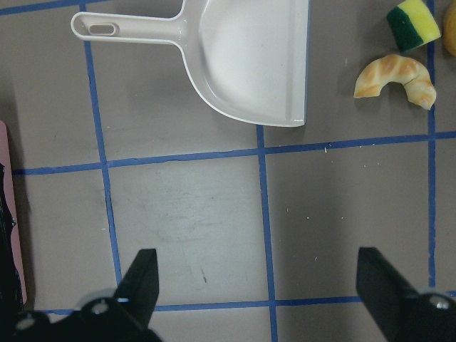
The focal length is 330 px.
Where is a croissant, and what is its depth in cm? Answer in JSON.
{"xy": [393, 68], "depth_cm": 43.1}
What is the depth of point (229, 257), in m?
0.511
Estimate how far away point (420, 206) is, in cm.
48.1
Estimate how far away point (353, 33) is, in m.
0.453
